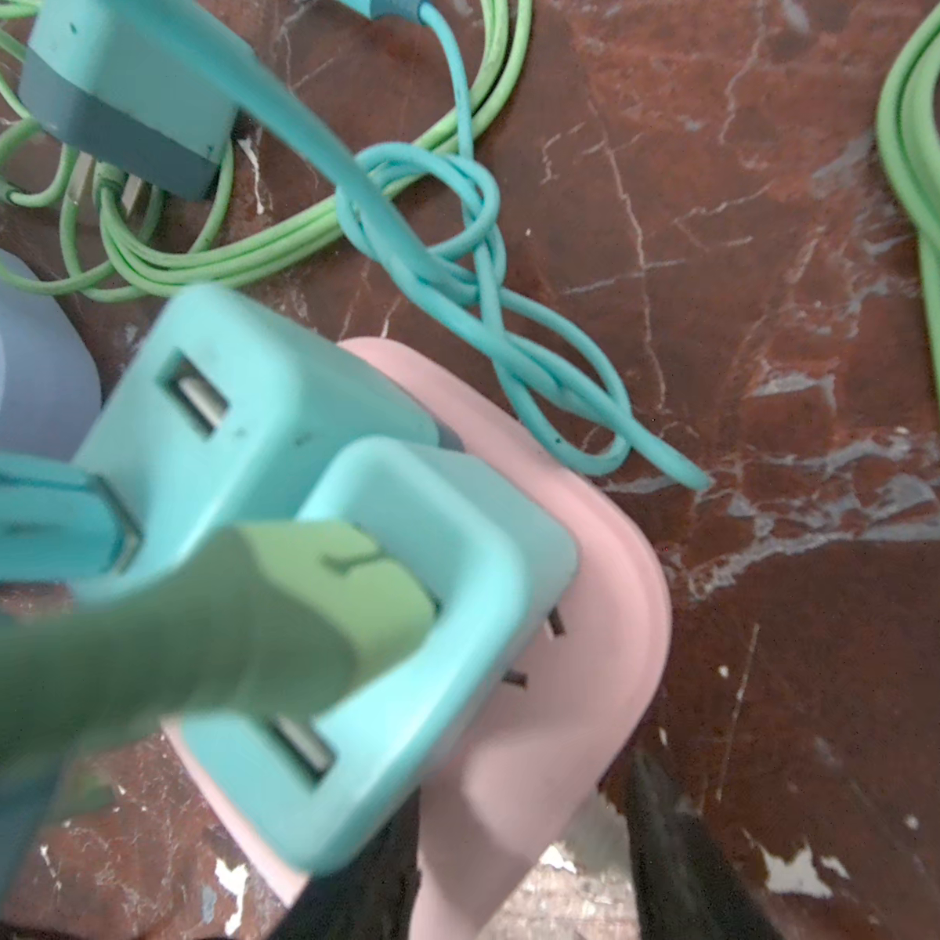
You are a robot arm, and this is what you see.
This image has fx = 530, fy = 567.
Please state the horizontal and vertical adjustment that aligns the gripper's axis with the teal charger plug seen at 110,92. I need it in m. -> 0.102 m left / 0.108 m up
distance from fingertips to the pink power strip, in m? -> 0.003 m
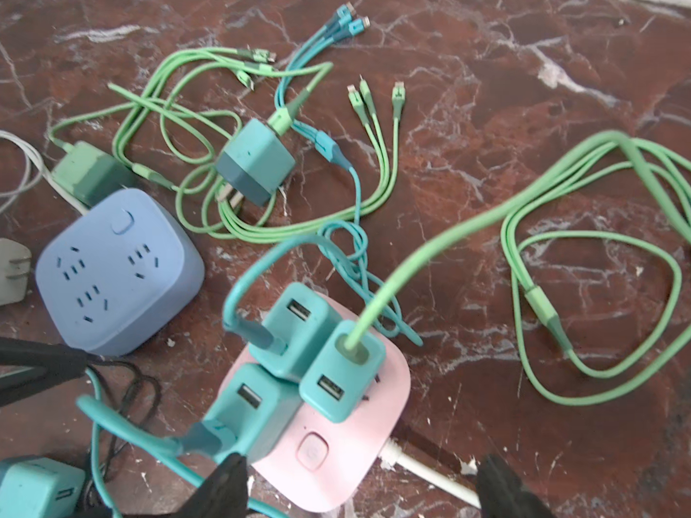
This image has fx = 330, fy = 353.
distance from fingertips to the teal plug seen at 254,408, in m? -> 0.070 m
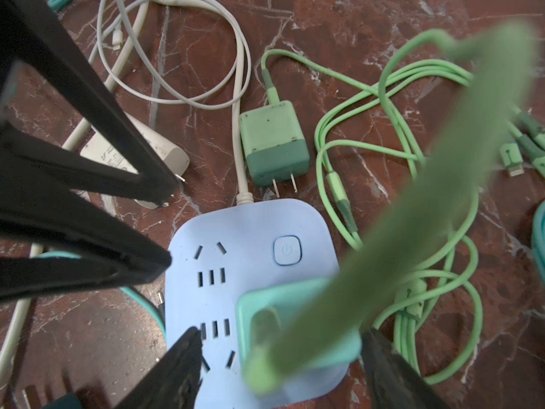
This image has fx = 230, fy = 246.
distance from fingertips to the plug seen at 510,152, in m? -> 0.194 m
